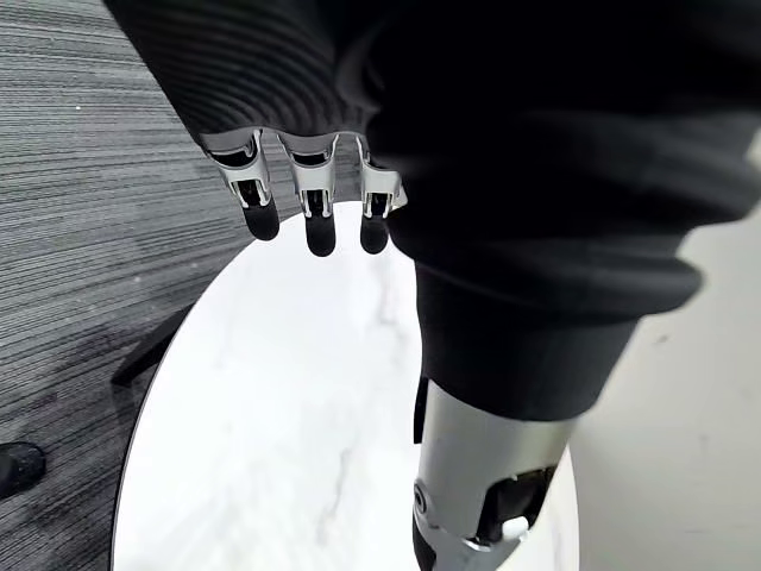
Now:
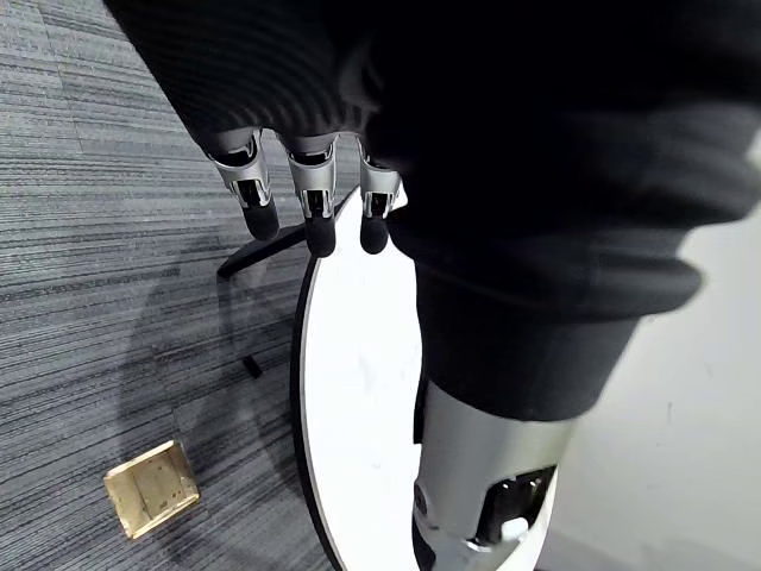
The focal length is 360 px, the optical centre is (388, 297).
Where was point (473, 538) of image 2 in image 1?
on the gripper
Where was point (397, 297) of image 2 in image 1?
[296, 422]
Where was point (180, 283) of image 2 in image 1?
[58, 411]
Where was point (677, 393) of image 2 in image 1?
[714, 422]
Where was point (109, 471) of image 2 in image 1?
out of view
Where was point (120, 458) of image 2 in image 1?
out of view
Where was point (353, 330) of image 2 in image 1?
[211, 514]
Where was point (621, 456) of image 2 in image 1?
[657, 498]
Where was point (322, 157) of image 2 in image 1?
on the gripper
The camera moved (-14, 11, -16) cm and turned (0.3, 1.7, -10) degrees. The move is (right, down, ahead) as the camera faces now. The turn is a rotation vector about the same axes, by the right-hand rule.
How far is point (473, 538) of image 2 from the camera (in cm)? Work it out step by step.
Match in image 1: it moves with the camera, so can't triangulate
Estimated depth ≈ 5.8 cm
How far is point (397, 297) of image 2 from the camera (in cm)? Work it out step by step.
Match in image 1: (296, 422)
Lens distortion: small
Without the rotation = (296, 422) rotated by (-0.3, -1.7, 10) degrees = (264, 406)
Disparity in x = 264 − 397 = -133 px
Pixels from centre = 264 − 388 = -124 px
Depth = (focal length × move right − pixels from centre × move ahead) / disparity = (360 × (-14) − (-124) × (-16)) / (-133) = (-5040 − 1984) / (-133) = -7024 / (-133) = 52.8 cm
